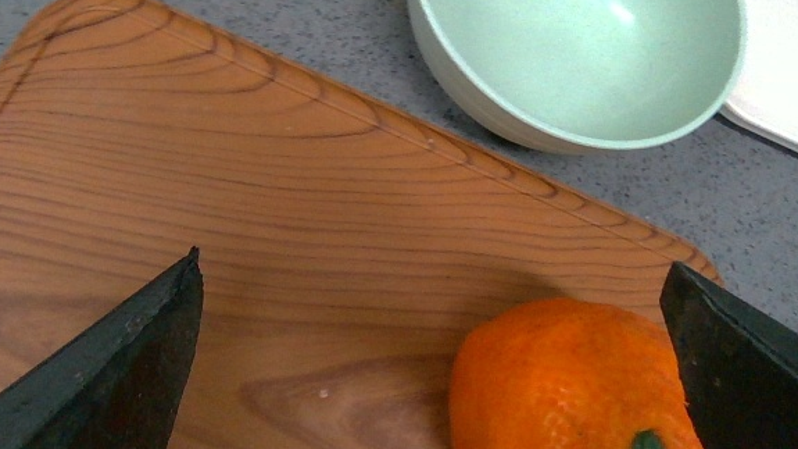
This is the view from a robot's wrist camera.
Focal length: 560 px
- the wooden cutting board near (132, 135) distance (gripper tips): 0.142m.
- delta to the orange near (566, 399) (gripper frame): Right 0.037m / down 0.048m / forward 0.012m.
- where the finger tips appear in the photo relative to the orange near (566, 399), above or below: Above.
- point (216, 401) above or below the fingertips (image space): Below.
